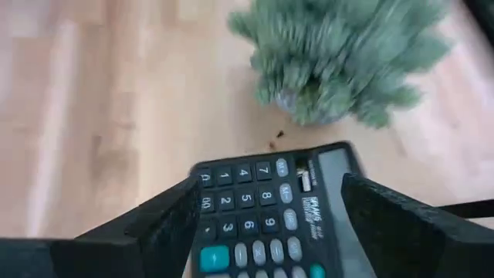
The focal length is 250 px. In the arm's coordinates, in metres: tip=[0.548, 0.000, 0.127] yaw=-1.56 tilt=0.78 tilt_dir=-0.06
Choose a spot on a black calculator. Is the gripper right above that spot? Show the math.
Black calculator: pixel (265, 212)
Spot straight below the gripper: (251, 215)
Error right in the image ≈ 0.012 m
Error up in the image ≈ 0.002 m
Image right, in the arm's axes = (cos(yaw), sin(yaw)) = (cos(-1.56), sin(-1.56)) = (0.011, -1.000)
Image up, in the arm's axes = (-sin(yaw), cos(yaw)) = (1.000, 0.011)
Move = error right × image right + error up × image up = 0.012 × (0.011, -1.000) + 0.002 × (1.000, 0.011) = (0.002, -0.012) m
New position = tip + move = (0.548, 0.000) + (0.002, -0.012) = (0.550, -0.012) m
Length of the move = √(0.002² + (-0.012)²) = 0.012 m
Lined up (within 0.02 m)? 0.012 < 0.02, so yes
